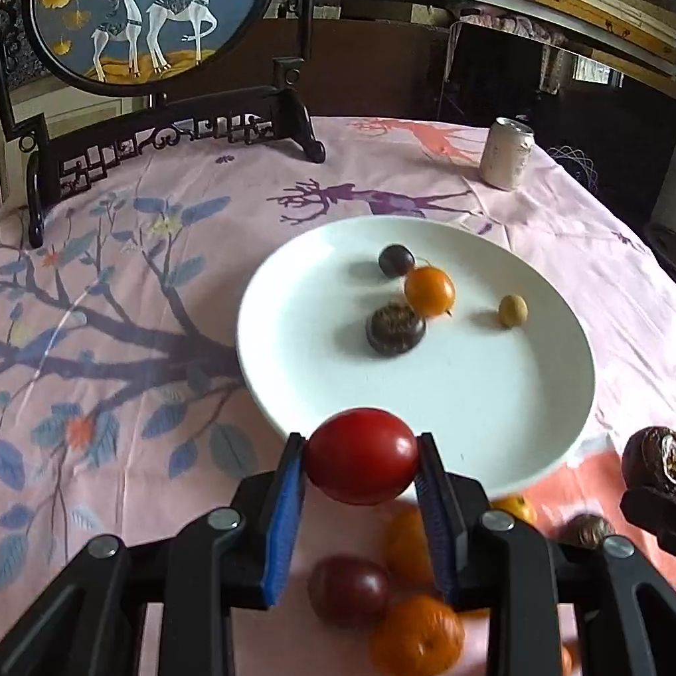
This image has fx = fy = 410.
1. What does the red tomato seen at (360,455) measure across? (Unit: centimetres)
I'd say 3.2 centimetres.
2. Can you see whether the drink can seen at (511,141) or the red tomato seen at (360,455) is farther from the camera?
That would be the drink can.
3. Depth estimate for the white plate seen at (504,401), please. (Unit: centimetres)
Around 27.1 centimetres.
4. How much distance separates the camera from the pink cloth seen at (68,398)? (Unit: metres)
0.238 metres or so.
